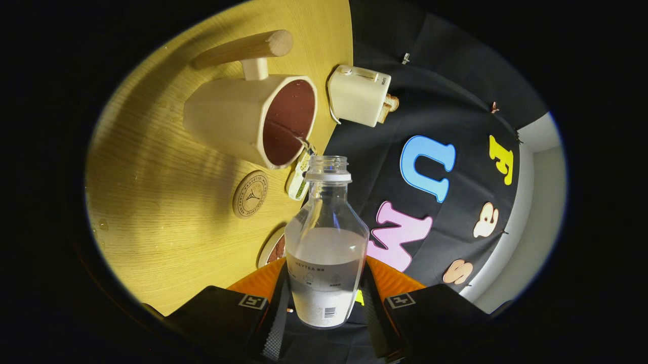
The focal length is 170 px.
[request] How far off is the cream box @ x=358, y=94 from whoever took this picture? Reply in plain English.
[reply] The distance from the camera to the cream box @ x=358, y=94 is 34.7 cm.
[request] Determine the distance from pixel x=234, y=278 to the round coaster @ x=250, y=194. Reply in plain English.
[reply] The distance from pixel x=234, y=278 to the round coaster @ x=250, y=194 is 21.6 cm.
[request] Work out how far the cream cup @ x=233, y=119 is from the camera's viewpoint. Reply in plain English.
[reply] The photo places the cream cup @ x=233, y=119 at a depth of 6.5 cm.
